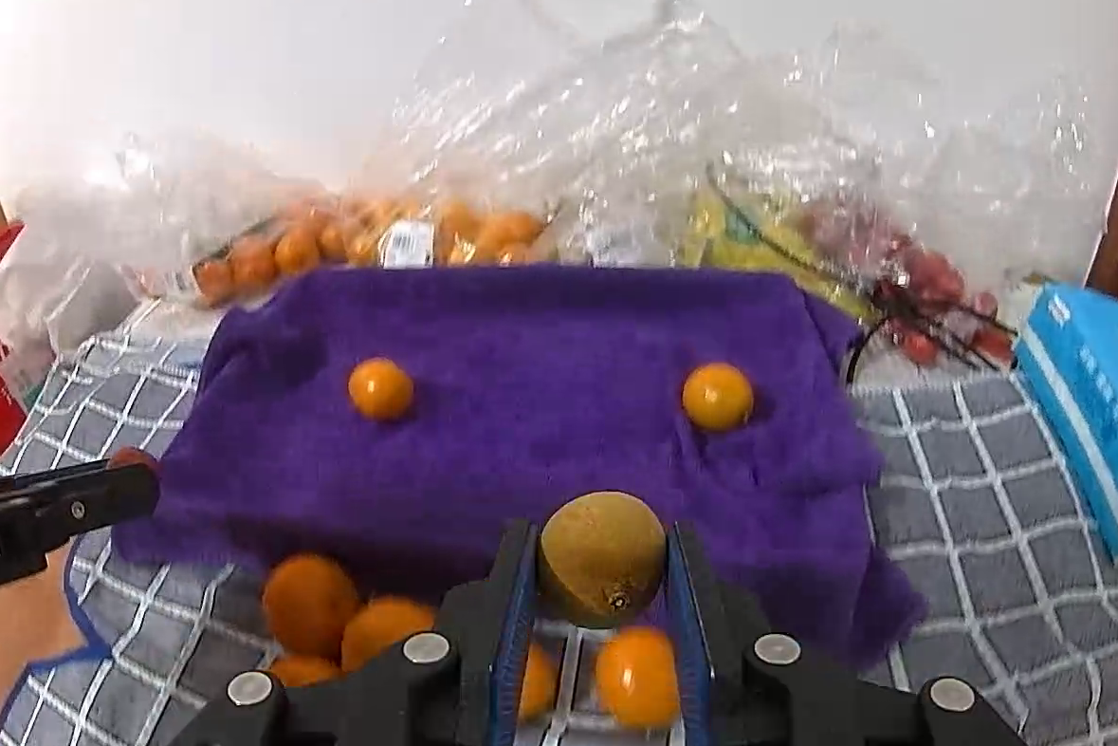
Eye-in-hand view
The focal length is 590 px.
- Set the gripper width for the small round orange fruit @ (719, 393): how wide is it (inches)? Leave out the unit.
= 1.4
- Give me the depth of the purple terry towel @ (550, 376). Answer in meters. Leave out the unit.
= 0.327
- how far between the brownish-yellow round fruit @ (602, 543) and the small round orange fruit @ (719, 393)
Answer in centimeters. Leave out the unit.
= 17.8
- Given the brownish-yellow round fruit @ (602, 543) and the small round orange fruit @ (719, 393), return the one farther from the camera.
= small round orange fruit
